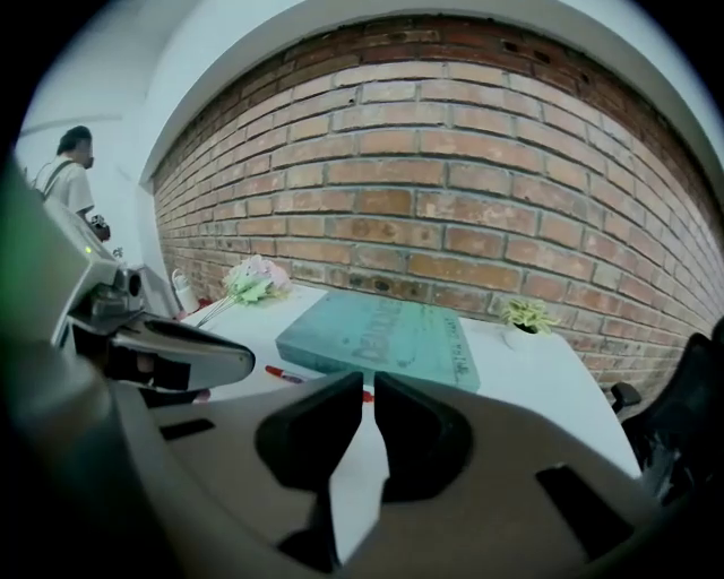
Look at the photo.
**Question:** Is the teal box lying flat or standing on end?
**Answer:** Lying flat

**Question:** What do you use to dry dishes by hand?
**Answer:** A dish towel

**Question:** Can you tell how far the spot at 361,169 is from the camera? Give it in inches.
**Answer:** 11.8

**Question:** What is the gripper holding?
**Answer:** Nothing clearly visible

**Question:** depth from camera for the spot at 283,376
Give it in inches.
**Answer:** 7.3

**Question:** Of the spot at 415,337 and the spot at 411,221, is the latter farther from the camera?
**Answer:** Yes

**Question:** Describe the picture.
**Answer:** A wide-angle view over a gripper shows a white table with a teal box, a red pen, a bunch of flowers and a small potted plant in front of a brick wall, with a person standing at the left.

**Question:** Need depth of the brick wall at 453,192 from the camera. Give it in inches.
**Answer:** 10.5

